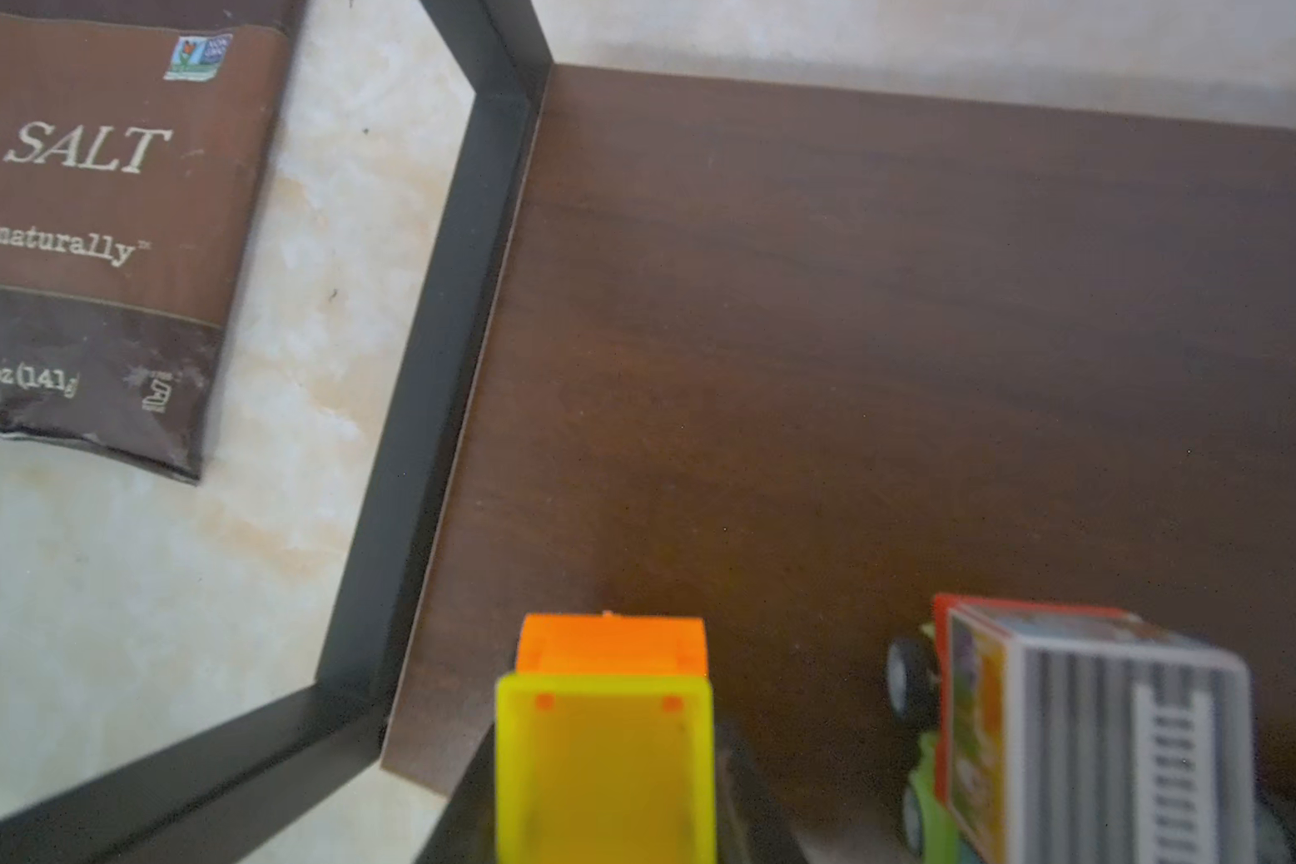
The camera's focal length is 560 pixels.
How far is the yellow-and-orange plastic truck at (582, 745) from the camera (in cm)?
7.2
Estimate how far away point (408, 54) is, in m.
0.194
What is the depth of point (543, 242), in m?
0.136
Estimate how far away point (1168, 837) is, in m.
0.068
